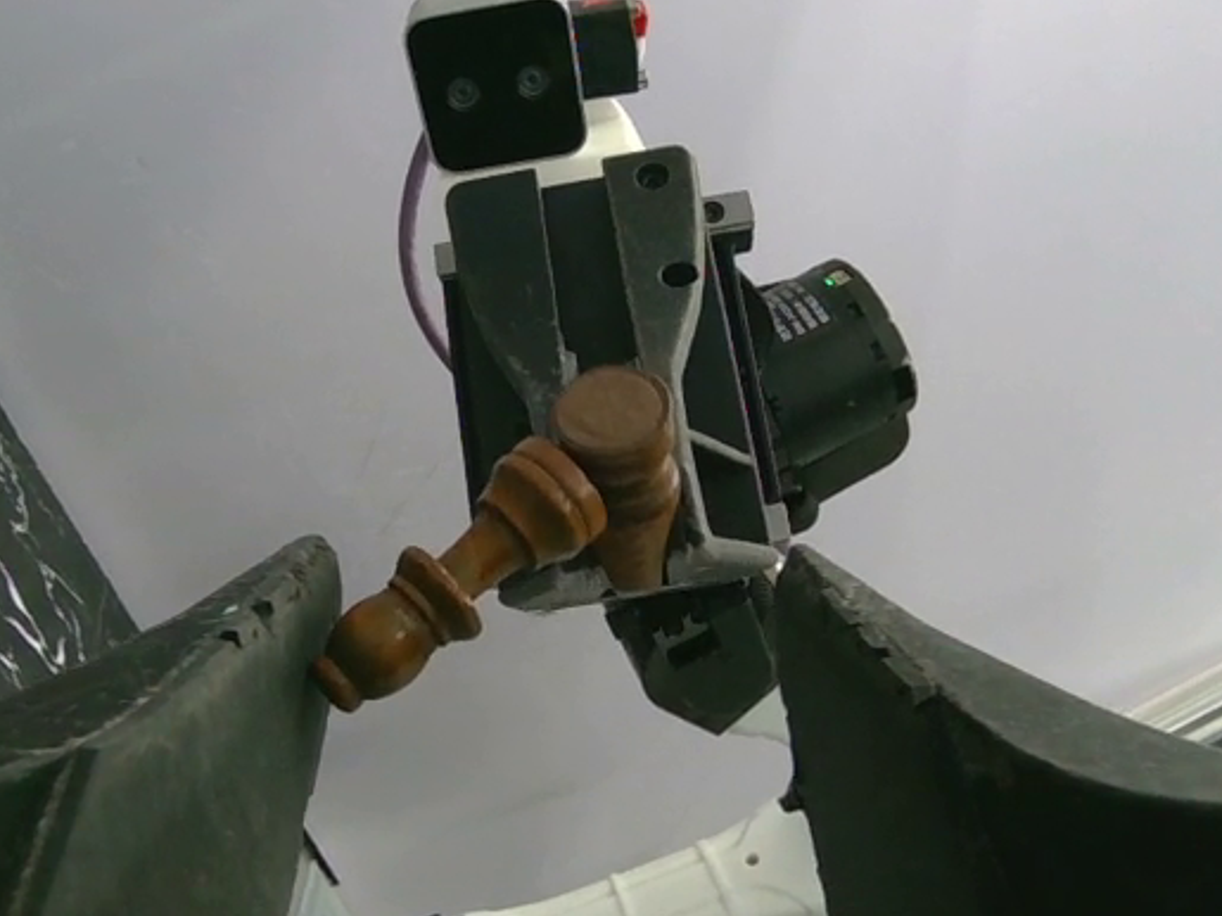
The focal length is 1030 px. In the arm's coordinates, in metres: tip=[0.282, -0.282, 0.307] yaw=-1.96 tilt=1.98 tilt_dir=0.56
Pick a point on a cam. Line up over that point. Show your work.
Cam: pixel (504, 77)
Where the gripper would land: (553, 563)
Error right in the image ≈ -0.114 m
Error up in the image ≈ 0.094 m
Image right, in the arm's axes = (cos(yaw), sin(yaw)) = (cos(-1.96), sin(-1.96)) = (-0.379, -0.925)
Image up, in the arm's axes = (-sin(yaw), cos(yaw)) = (0.925, -0.379)
Move = error right · image right + error up · image up = -0.114 · (-0.379, -0.925) + 0.094 · (0.925, -0.379) = (0.130, 0.070) m
New position = tip + move = (0.282, -0.282) + (0.130, 0.070) = (0.412, -0.212) m
Distance to move = √(0.130² + 0.070²) = 0.148 m
Already lined up (within 0.02 m)? 0.148 ≥ 0.02, so no
